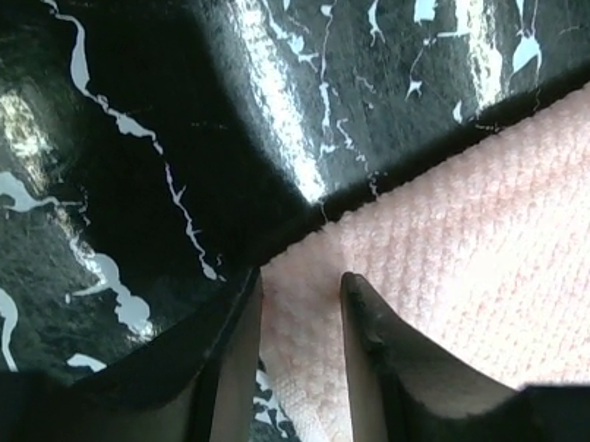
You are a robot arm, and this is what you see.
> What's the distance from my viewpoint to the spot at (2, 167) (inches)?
Around 5.1 in.
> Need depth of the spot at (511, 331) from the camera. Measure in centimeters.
Estimated at 18.3 cm.
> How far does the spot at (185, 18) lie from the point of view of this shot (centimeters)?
I'd say 12.7 cm.
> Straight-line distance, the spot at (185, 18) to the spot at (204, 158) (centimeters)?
Around 3.3 cm, point to point.
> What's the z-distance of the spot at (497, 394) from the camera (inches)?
It's about 2.8 in away.
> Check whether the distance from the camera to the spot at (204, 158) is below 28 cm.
yes
